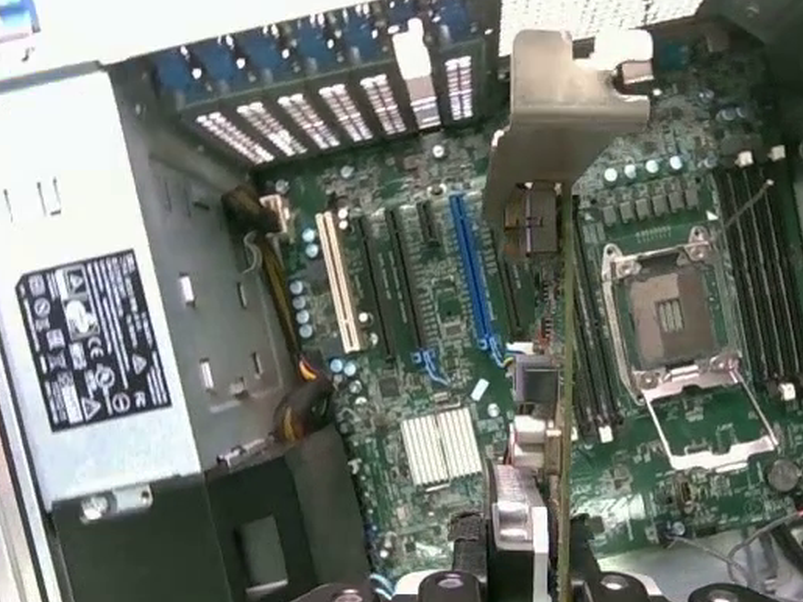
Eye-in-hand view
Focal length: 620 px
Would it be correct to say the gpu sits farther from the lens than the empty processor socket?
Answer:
no
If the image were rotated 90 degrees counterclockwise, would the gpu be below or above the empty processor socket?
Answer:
below
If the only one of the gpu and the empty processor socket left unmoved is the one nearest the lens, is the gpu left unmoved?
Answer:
yes
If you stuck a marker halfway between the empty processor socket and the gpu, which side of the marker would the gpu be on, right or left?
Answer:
left
